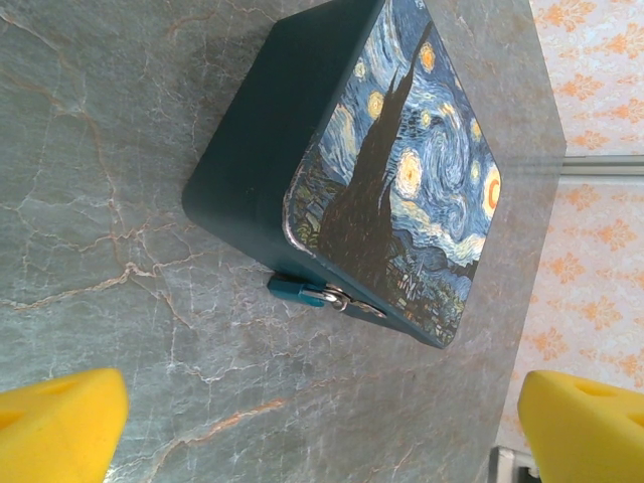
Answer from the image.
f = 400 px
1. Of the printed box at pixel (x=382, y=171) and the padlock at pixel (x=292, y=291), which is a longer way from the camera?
the padlock
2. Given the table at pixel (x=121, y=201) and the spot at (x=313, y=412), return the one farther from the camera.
the spot at (x=313, y=412)
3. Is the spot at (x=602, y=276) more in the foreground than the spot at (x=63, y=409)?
no
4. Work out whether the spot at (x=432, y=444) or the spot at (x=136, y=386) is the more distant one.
the spot at (x=432, y=444)
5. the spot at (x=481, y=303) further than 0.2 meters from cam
yes
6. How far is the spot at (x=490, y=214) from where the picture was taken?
about 0.267 meters
